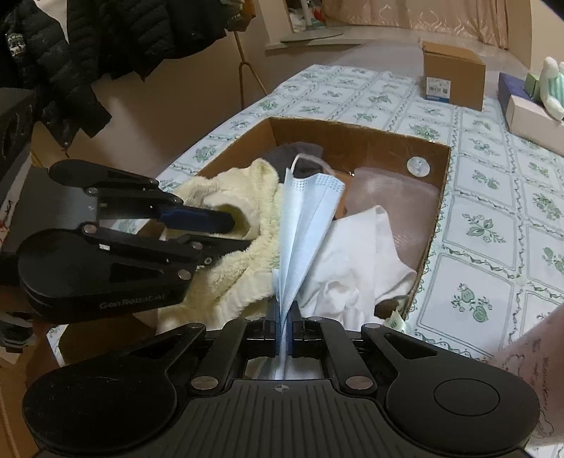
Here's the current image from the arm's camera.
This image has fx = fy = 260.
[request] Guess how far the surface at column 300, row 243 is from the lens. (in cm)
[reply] The surface at column 300, row 243 appears at a camera distance of 14.1 centimeters.
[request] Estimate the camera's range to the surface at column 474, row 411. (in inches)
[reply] The distance from the camera to the surface at column 474, row 411 is 1.5 inches.
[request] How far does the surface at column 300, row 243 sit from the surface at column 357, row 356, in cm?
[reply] In the real scene, the surface at column 357, row 356 and the surface at column 300, row 243 are separated by 8.0 centimeters, point to point.
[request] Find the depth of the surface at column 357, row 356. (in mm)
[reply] Measured from the camera, the surface at column 357, row 356 is 69 millimeters away.
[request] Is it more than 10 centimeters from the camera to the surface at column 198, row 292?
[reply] yes
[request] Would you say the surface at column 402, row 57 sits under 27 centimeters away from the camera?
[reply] no
